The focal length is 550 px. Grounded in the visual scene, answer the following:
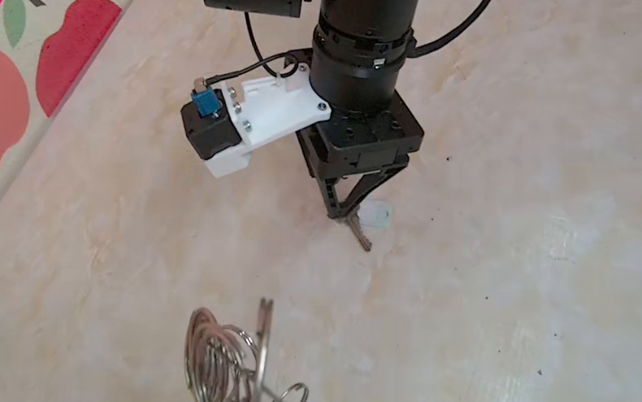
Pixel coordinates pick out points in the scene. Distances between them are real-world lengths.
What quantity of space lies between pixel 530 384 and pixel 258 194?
0.26 metres

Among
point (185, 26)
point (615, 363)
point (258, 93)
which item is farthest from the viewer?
point (185, 26)

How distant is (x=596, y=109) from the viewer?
479 millimetres

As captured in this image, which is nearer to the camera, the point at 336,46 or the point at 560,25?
the point at 336,46

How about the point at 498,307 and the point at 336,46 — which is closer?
the point at 336,46

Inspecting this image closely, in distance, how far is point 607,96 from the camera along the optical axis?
481mm

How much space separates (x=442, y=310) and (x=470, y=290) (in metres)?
0.03

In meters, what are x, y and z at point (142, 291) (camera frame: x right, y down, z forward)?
(-0.172, 0.078, 0.515)

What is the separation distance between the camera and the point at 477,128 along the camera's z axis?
49.9 centimetres

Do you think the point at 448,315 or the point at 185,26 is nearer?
the point at 448,315

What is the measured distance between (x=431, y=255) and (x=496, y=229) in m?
0.05

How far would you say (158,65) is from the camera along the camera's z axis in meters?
0.65

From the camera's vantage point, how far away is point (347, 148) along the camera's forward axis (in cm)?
34.7

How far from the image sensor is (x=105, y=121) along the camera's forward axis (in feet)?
2.07

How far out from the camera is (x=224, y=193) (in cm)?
53.9

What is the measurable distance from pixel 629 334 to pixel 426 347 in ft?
0.42

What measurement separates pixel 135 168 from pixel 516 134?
0.38 metres

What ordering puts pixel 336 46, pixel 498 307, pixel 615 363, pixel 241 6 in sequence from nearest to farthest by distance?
pixel 241 6, pixel 336 46, pixel 615 363, pixel 498 307

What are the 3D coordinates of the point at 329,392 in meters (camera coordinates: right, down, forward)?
(0.002, 0.130, 0.437)

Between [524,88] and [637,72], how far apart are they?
3.30 inches

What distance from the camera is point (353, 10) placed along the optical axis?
308mm

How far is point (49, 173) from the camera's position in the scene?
61.8 cm

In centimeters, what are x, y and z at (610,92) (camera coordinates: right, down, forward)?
(23.4, -8.8, 48.3)
